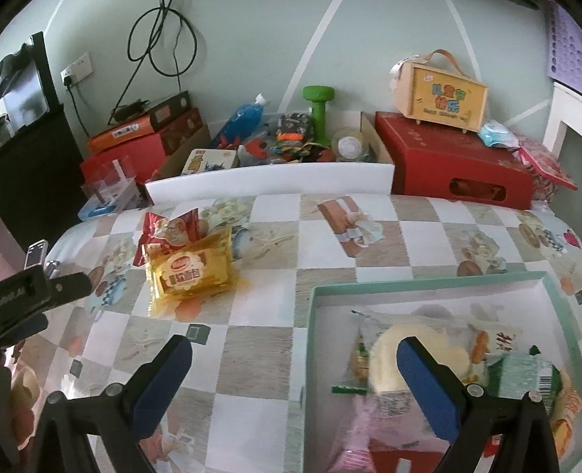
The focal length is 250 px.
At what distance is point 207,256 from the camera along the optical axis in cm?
22.5

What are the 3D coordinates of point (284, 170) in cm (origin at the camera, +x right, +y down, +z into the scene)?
(-1.0, -9.5, 35.0)

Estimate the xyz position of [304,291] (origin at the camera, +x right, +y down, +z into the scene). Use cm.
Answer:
(1.4, 5.3, 23.6)

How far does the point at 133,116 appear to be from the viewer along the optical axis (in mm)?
437

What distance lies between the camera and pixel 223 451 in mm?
131

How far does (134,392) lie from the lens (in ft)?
0.183

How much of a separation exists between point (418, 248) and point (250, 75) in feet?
1.790

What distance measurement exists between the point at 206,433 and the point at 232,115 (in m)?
0.664

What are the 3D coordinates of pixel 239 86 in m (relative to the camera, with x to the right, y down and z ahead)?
(-0.127, -0.383, 0.537)

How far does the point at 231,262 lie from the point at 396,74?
532 millimetres

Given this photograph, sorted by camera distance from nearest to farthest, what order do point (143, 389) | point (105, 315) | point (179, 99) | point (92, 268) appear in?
1. point (143, 389)
2. point (105, 315)
3. point (92, 268)
4. point (179, 99)

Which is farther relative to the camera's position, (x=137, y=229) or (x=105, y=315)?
(x=137, y=229)

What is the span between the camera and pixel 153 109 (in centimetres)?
42.8

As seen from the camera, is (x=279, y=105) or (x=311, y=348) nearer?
(x=311, y=348)

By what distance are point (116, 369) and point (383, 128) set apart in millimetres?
610

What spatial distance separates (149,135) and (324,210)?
1.361ft

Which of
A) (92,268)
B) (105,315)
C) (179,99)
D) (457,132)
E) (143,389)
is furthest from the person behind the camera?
(179,99)

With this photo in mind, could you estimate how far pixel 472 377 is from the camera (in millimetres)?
131

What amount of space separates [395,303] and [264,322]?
0.123m

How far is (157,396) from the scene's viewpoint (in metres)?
0.063

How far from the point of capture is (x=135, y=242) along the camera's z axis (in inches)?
12.17

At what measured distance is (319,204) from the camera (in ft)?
1.040

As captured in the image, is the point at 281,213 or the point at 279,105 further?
the point at 279,105
